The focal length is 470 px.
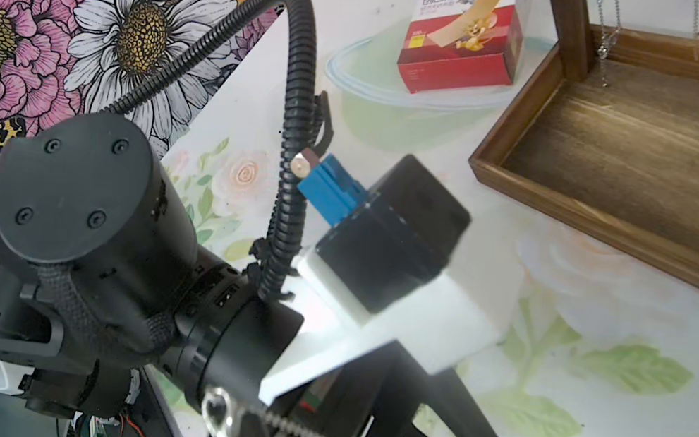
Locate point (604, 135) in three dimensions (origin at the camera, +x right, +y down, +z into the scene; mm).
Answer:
(201, -66, 445)

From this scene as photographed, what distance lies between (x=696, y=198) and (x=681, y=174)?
0.79 inches

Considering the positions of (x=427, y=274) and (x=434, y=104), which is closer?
(x=427, y=274)

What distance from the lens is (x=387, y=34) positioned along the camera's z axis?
60.8cm

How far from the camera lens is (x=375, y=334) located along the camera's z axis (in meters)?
0.146

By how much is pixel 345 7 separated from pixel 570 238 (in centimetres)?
41.5

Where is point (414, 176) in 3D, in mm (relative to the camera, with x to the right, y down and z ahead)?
(17, -11, 142)

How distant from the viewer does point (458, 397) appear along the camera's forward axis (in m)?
0.208

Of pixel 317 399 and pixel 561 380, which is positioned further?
pixel 561 380

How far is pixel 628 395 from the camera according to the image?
0.372 m

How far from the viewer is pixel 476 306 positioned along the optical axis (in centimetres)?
13.4

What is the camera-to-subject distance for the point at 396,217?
12.9 cm

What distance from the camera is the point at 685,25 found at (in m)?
0.460

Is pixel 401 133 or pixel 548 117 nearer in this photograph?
pixel 548 117

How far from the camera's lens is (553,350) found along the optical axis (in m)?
0.398

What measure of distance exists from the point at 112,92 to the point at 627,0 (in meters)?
0.636

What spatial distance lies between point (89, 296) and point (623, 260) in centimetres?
37.5

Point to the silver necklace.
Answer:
(220, 416)
